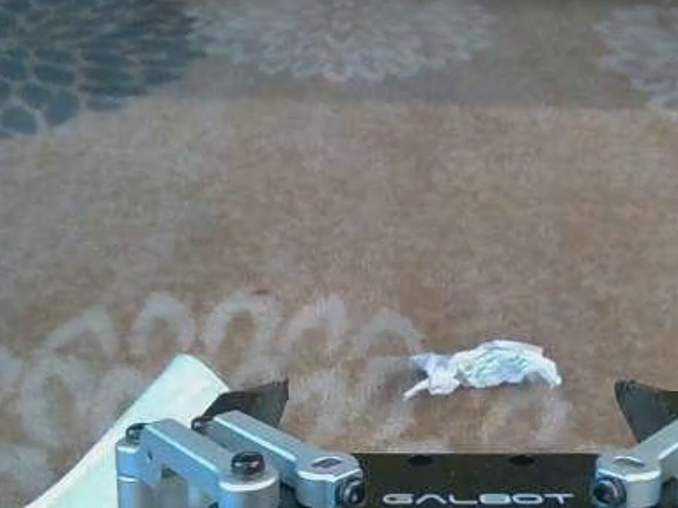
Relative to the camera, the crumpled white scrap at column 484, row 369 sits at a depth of 14 inches.
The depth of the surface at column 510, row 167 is 21 inches.
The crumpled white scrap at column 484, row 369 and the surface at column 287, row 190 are 8 inches apart.
